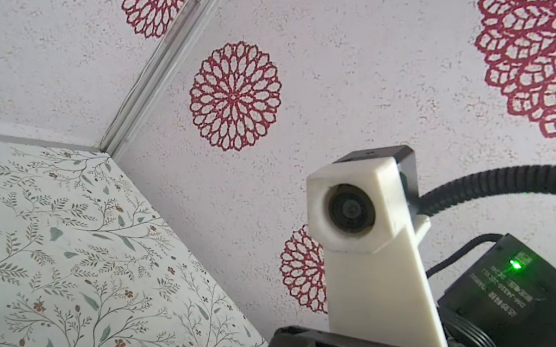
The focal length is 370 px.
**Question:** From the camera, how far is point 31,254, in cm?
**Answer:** 42.8 cm

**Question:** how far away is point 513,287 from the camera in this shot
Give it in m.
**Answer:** 0.195 m

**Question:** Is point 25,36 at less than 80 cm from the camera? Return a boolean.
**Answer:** True

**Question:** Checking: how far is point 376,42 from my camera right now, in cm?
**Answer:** 69.0 cm

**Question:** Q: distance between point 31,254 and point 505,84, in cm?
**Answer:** 73.0 cm

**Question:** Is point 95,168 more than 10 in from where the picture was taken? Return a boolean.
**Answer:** True

